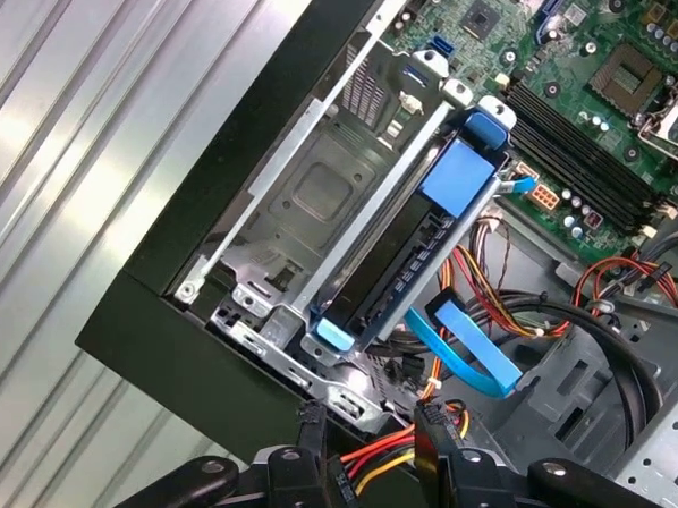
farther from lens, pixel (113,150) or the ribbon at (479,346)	pixel (113,150)
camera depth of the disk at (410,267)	20 centimetres
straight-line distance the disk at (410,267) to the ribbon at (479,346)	5 centimetres
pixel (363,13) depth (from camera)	17 centimetres
